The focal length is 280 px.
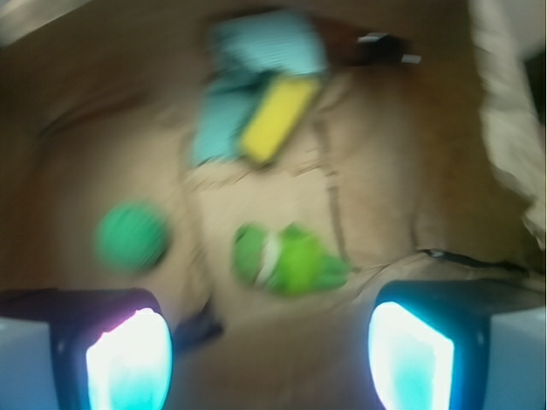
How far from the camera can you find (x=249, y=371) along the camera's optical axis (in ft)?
0.653

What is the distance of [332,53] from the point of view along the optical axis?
8.82 inches

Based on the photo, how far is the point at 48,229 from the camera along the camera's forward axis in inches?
8.18

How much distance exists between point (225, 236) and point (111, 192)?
0.309 feet

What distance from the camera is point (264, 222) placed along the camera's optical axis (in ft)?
0.713

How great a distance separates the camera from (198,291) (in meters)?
0.206

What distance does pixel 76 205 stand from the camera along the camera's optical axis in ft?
0.695

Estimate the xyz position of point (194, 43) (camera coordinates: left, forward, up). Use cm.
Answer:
(4.6, 19.3, 11.6)

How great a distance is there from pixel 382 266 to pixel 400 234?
0.096ft

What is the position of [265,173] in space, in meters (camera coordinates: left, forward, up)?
(-0.004, 0.223, 0.027)

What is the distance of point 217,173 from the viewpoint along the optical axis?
221 mm

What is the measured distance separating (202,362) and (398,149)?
225 millimetres

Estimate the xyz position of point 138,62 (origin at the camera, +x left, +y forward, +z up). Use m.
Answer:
(0.085, 0.192, 0.102)

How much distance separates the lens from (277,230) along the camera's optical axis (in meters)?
0.217

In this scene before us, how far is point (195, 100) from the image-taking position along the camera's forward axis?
0.735 ft

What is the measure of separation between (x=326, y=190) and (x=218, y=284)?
4.32 inches

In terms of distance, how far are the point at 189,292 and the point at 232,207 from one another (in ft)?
0.230

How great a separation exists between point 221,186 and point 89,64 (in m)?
0.123
